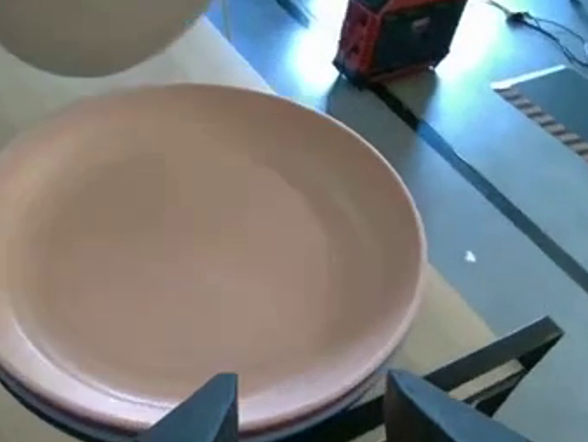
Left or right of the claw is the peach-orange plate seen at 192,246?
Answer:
left
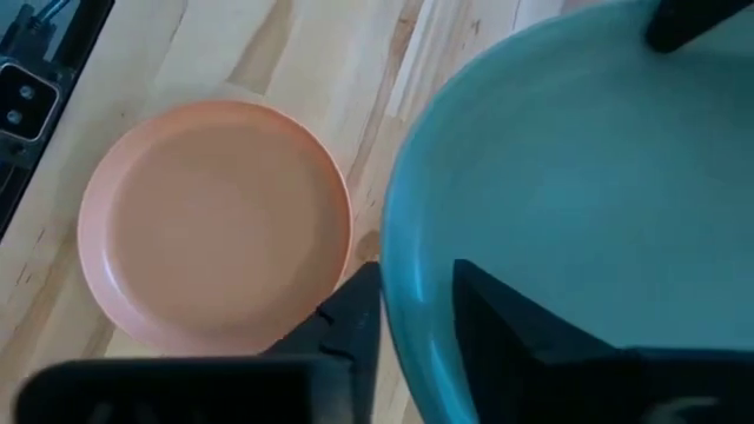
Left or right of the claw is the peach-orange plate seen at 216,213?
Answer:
left
